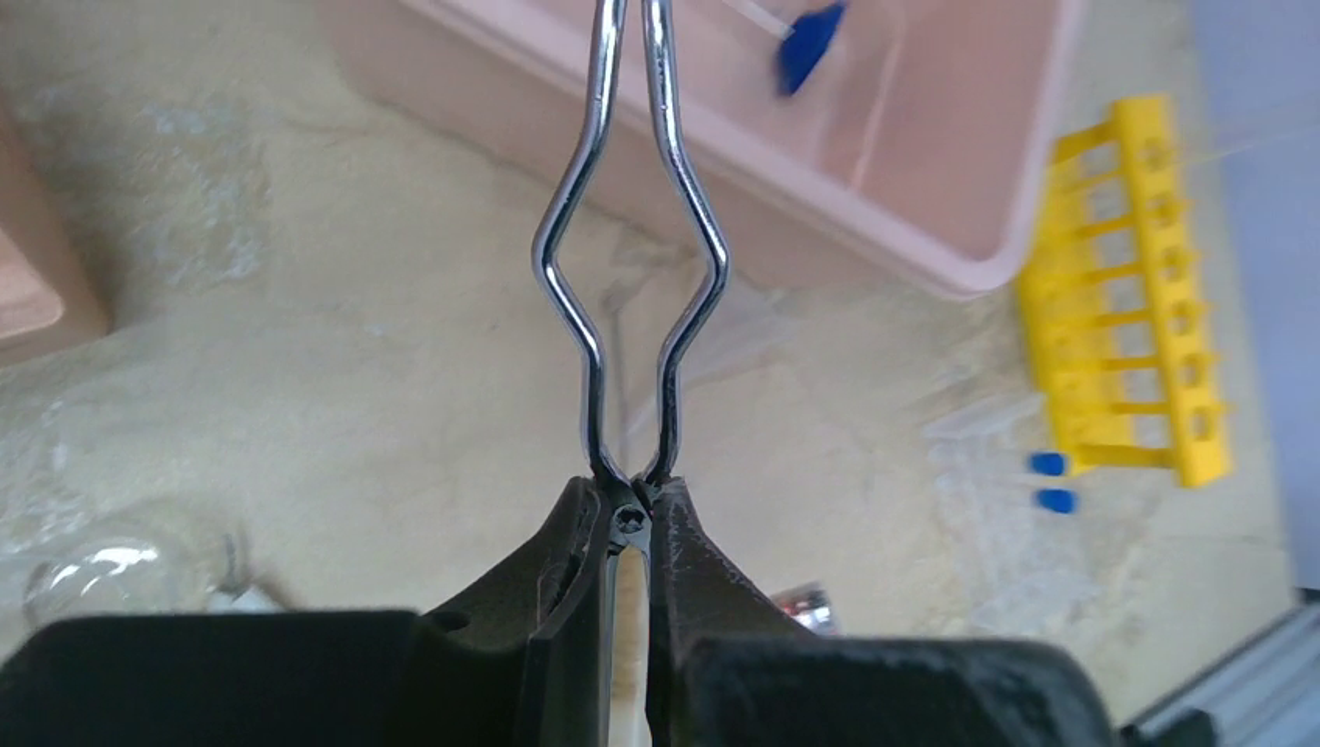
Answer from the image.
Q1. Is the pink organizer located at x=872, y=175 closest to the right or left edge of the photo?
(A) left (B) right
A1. (B)

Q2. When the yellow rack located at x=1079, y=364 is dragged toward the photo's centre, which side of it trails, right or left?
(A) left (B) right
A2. (B)

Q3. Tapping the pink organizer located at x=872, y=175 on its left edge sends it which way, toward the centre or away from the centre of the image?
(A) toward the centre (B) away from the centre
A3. (B)

